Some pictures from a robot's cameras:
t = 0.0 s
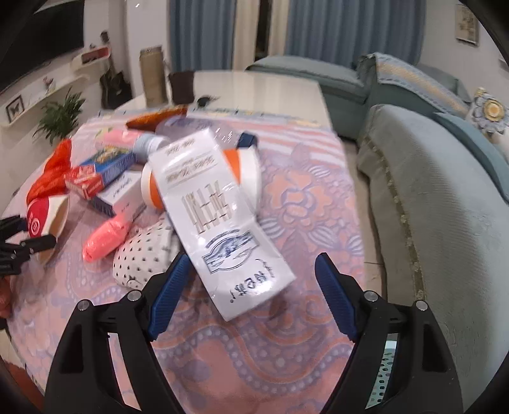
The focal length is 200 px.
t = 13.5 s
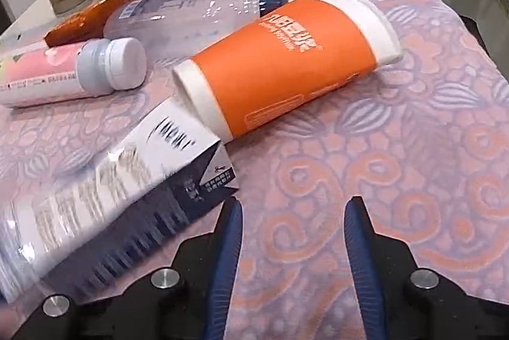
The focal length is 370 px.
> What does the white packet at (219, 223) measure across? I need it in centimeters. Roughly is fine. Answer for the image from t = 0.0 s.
5 centimetres wide.
